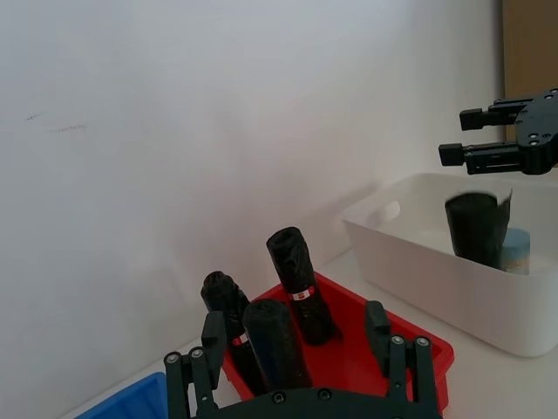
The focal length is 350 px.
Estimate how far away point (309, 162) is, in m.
0.59
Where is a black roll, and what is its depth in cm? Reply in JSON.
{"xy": [268, 320], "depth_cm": 27.6}
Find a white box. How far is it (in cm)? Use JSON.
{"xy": [417, 268], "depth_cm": 41.8}
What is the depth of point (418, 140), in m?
0.69
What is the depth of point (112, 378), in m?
0.49
